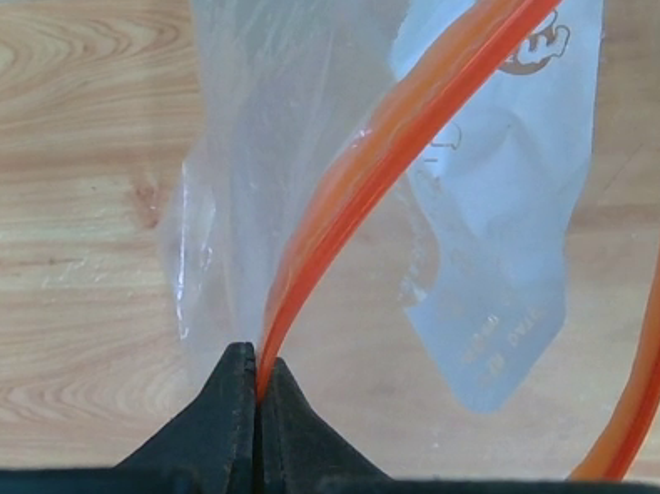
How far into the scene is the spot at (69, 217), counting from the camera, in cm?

About 38.0 centimeters.

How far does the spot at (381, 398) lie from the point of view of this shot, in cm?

It's roughly 37.6 centimeters from the lens.

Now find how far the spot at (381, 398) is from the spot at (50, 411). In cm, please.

approx 19.9 centimeters

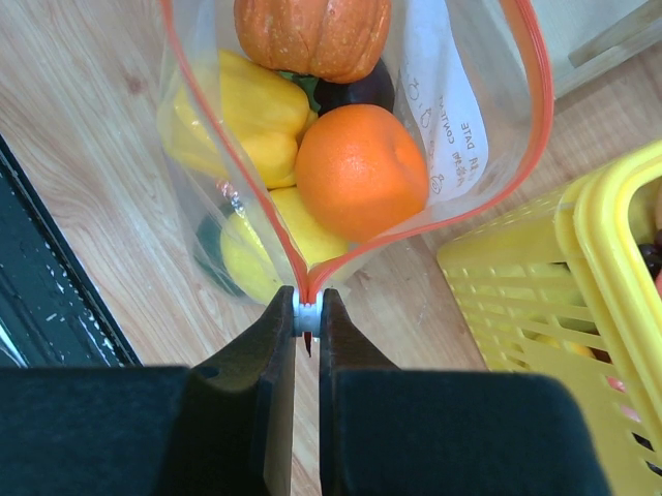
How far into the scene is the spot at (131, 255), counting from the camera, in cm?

About 34.4 centimeters.

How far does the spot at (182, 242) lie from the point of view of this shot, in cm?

It's roughly 35.2 centimeters from the lens.

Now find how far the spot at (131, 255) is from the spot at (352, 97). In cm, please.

approx 24.0 centimeters

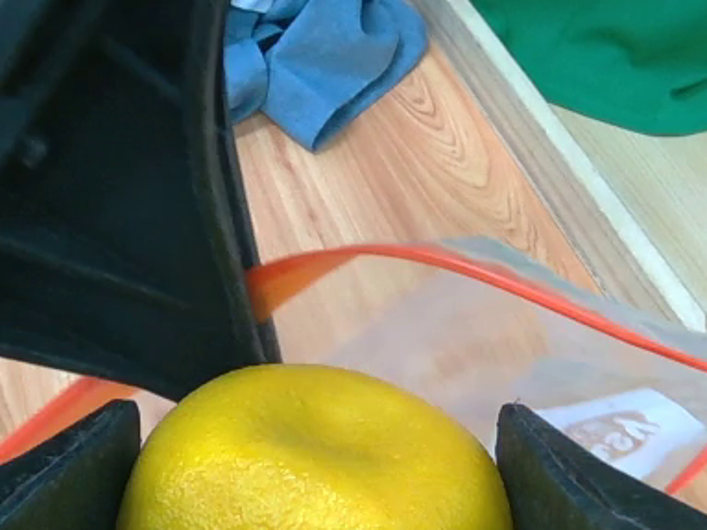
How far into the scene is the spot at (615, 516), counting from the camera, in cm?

About 8.6 centimeters.

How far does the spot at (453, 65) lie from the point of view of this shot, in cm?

It's roughly 61.6 centimeters from the lens.

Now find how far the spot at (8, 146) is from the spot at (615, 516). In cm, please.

approx 9.8 centimeters

